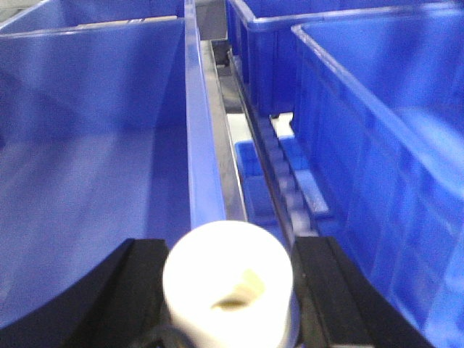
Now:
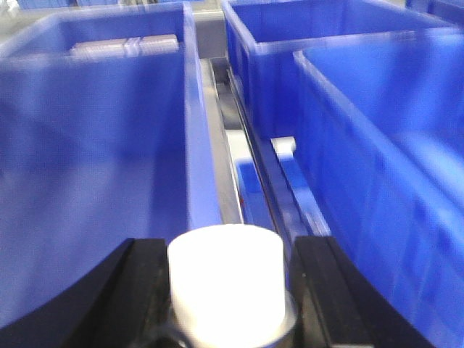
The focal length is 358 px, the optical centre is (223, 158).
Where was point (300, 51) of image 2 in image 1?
[298, 25]
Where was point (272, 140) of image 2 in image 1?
[272, 119]
